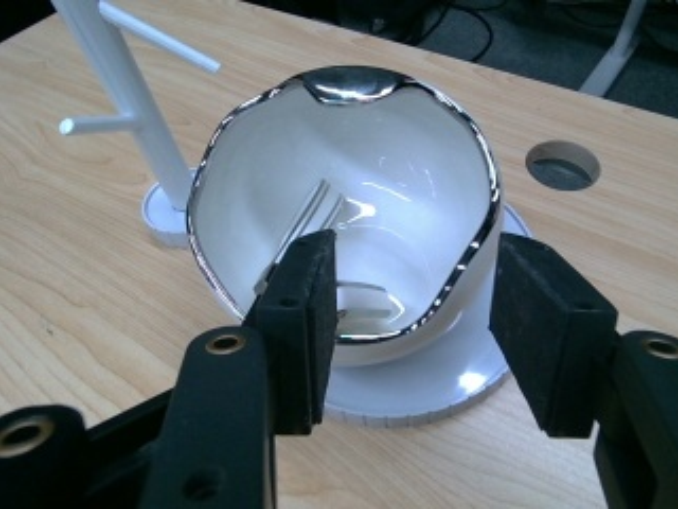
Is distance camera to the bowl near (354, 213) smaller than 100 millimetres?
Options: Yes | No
No
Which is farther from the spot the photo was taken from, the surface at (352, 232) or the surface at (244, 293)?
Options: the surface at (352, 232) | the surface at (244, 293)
the surface at (352, 232)
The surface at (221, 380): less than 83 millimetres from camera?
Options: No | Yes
Yes
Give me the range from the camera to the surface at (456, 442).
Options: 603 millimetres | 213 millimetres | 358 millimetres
213 millimetres
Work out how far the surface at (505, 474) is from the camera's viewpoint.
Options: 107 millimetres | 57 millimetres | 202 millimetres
202 millimetres
